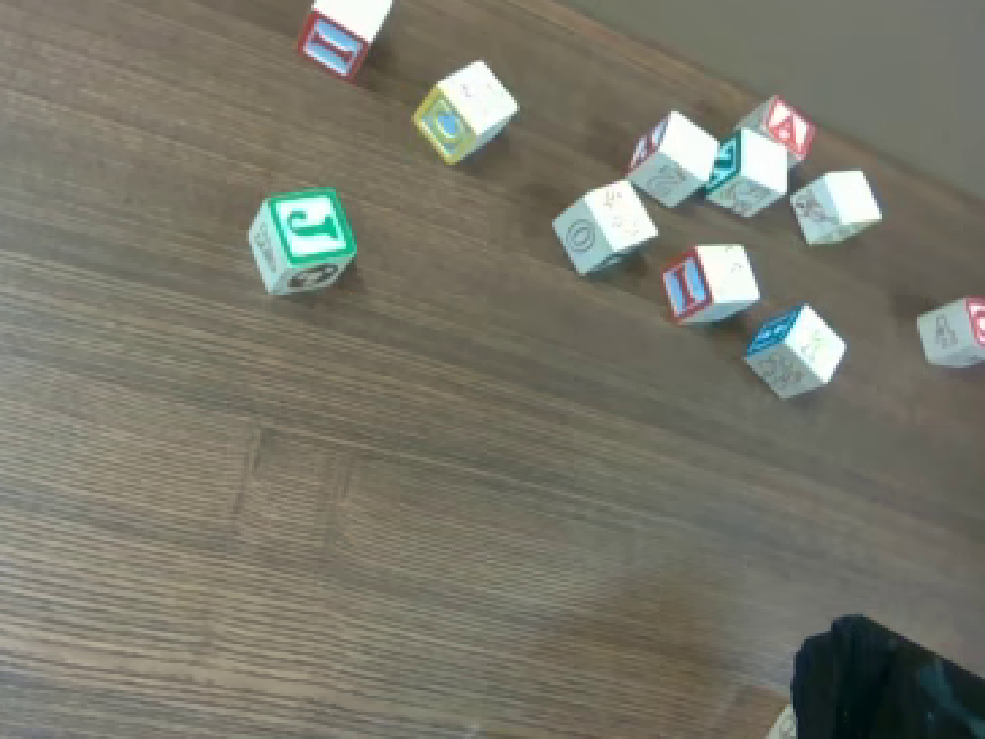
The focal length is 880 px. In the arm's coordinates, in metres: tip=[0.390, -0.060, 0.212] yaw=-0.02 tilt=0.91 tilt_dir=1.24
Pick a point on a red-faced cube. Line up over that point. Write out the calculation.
Red-faced cube: pixel (350, 9)
Spot straight below the gripper: (142, 693)
Offset right in the image ≈ 0.050 m
Offset up in the image ≈ 0.279 m
Image right, in the arm's axes = (cos(yaw), sin(yaw)) = (cos(-0.02), sin(-0.02)) = (1.000, -0.020)
Image up, in the arm's axes = (-sin(yaw), cos(yaw)) = (0.020, 1.000)
Move = offset right × image right + offset up × image up = 0.050 × (1.000, -0.020) + 0.279 × (0.020, 1.000) = (0.056, 0.278) m
New position = tip + move = (0.390, -0.060) + (0.056, 0.278) = (0.446, 0.218) m
Distance to move = √(0.056² + 0.278²) = 0.284 m
Lined up to begin with (within 0.02 m)? 0.284 ≥ 0.02, so no
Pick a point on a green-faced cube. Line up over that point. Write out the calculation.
Green-faced cube: pixel (301, 231)
Spot straight below the gripper: (142, 693)
Offset right in the image ≈ 0.036 m
Offset up in the image ≈ 0.165 m
Image right, in the arm's axes = (cos(yaw), sin(yaw)) = (cos(-0.02), sin(-0.02)) = (1.000, -0.020)
Image up, in the arm's axes = (-sin(yaw), cos(yaw)) = (0.020, 1.000)
Move = offset right × image right + offset up × image up = 0.036 × (1.000, -0.020) + 0.165 × (0.020, 1.000) = (0.039, 0.164) m
New position = tip + move = (0.390, -0.060) + (0.039, 0.164) = (0.429, 0.104) m
Distance to move = √(0.039² + 0.164²) = 0.169 m
Lined up to begin with (within 0.02 m)? 0.169 ≥ 0.02, so no
